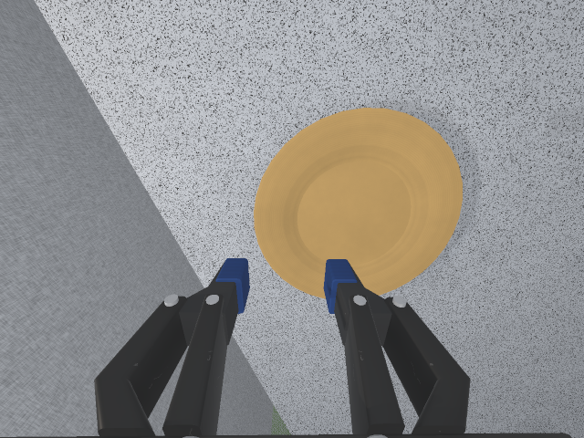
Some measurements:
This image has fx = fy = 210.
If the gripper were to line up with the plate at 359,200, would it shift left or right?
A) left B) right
B
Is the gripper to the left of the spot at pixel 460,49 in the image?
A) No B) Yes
B
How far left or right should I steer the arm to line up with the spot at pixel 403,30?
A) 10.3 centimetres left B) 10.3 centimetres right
B
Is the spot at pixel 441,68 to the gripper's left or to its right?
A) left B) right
B
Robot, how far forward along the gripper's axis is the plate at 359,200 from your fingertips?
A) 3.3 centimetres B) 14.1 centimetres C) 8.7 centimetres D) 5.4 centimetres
B
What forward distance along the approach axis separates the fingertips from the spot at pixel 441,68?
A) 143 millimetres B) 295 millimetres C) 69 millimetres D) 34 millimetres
A
